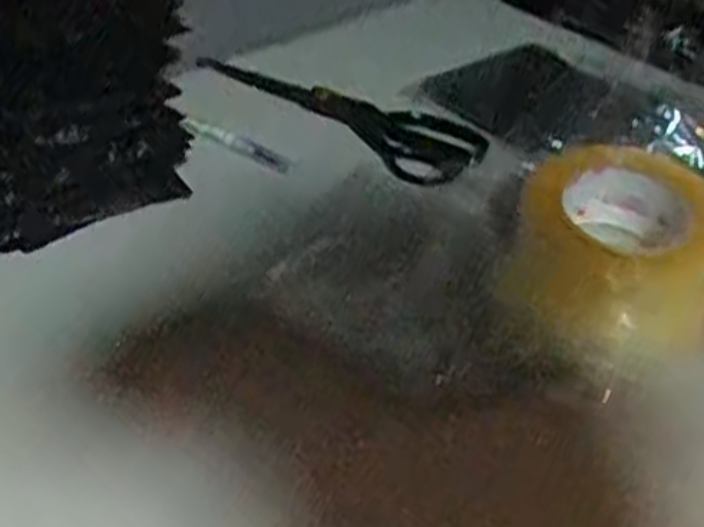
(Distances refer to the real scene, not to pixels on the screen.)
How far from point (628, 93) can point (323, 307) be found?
0.981ft

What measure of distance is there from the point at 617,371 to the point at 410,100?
0.354 m

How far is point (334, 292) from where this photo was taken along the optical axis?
560 millimetres

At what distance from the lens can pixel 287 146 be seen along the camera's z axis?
29.52 inches

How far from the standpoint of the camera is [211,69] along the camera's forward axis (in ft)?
2.538

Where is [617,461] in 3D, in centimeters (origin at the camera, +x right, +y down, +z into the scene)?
(14.3, 10.7, 51.7)

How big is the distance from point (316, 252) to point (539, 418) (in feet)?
0.526

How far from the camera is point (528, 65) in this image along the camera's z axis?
810 millimetres

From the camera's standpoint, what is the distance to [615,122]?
72.1 centimetres

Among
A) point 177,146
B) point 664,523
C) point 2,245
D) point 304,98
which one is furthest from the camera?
point 304,98

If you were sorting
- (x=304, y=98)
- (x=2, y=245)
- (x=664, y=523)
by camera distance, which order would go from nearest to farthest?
1. (x=664, y=523)
2. (x=2, y=245)
3. (x=304, y=98)

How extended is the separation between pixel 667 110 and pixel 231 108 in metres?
0.334

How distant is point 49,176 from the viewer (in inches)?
22.21

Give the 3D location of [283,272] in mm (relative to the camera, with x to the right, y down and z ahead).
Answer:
(-40, 5, 551)

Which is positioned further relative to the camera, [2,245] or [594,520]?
[2,245]

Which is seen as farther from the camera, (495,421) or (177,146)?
(177,146)

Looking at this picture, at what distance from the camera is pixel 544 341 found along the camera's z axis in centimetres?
54.0

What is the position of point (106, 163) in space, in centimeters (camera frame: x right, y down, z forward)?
(-15.3, -6.2, 58.6)

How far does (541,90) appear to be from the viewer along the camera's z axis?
0.802 meters

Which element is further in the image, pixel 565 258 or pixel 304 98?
pixel 304 98

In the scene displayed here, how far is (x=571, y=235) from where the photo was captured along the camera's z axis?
57.6 cm

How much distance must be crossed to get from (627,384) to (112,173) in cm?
33.3

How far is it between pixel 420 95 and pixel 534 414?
1.123ft
